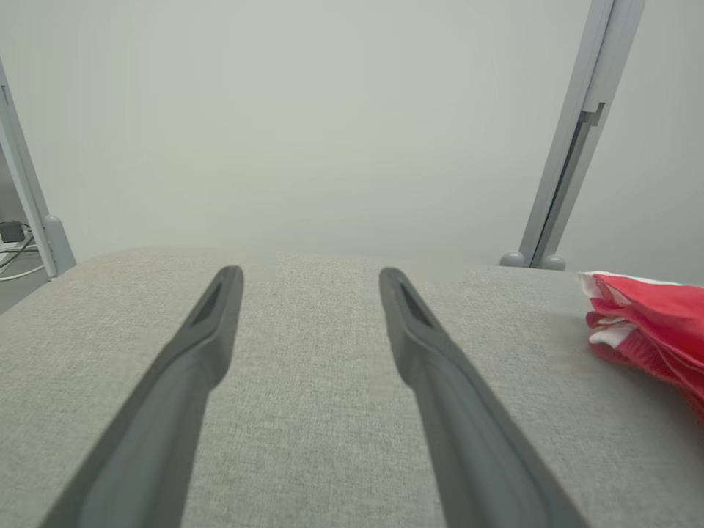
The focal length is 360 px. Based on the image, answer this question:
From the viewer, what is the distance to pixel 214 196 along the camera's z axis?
701 mm

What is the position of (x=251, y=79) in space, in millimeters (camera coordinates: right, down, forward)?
(-169, -311, 583)

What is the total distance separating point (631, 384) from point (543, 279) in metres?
0.148

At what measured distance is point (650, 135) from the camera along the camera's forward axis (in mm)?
580

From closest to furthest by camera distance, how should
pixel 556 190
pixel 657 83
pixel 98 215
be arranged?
1. pixel 657 83
2. pixel 556 190
3. pixel 98 215

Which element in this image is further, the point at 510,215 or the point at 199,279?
the point at 510,215

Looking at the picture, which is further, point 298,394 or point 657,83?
point 657,83

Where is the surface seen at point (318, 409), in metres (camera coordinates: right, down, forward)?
(-0.020, 0.087, 0.216)

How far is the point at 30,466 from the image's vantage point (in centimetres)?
17.4

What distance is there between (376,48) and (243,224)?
40.4cm

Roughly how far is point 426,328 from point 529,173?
0.634m

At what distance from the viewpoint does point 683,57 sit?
20.53 inches

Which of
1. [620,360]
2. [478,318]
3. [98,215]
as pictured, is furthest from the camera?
[98,215]

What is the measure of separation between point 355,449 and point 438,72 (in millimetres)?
554

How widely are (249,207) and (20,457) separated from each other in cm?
57.4

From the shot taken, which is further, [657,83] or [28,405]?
[657,83]

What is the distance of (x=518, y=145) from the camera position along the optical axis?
605 mm

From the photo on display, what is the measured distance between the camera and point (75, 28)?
55.8 cm

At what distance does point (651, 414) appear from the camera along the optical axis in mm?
222

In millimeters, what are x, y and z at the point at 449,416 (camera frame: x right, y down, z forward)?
(18, 28, 68)

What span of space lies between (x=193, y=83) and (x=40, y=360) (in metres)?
0.525

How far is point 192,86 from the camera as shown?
59.5 centimetres

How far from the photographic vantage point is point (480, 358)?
258mm
